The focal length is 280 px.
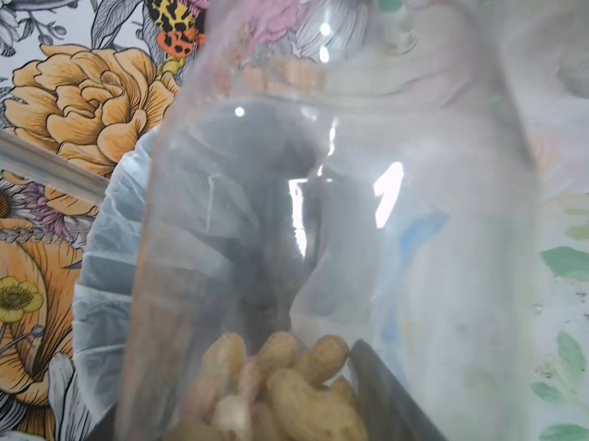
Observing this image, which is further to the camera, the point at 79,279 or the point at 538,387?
the point at 538,387

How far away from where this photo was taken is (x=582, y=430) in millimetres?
281

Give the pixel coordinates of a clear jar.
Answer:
(309, 221)

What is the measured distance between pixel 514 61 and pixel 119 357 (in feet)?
1.826

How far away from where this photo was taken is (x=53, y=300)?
36.4 centimetres

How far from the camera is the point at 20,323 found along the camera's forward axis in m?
0.320

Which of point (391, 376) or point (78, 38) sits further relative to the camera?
point (78, 38)

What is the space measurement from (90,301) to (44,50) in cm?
35.1

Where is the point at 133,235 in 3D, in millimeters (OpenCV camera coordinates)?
(-153, 13, 252)

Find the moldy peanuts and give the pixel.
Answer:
[275,394]

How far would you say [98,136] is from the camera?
0.450 meters

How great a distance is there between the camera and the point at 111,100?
418 mm

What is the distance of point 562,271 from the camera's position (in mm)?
317

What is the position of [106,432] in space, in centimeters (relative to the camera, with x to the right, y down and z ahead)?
(-4.3, 4.5, 6.2)

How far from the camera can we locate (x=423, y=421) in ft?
0.222

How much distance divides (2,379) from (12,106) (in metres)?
0.344

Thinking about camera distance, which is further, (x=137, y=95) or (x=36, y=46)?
(x=137, y=95)

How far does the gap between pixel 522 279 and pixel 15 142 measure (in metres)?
0.698

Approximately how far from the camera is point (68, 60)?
0.356 m
